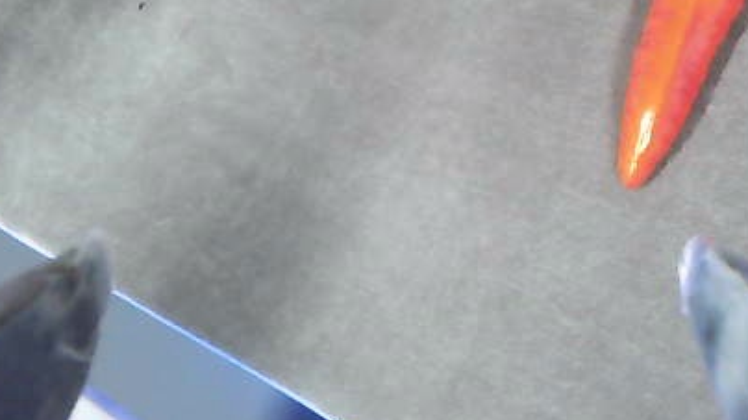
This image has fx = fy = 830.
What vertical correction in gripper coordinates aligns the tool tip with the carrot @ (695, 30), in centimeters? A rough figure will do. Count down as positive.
3
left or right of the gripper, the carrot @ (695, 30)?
right
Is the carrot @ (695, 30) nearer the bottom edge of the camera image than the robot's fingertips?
no
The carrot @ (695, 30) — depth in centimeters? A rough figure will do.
36
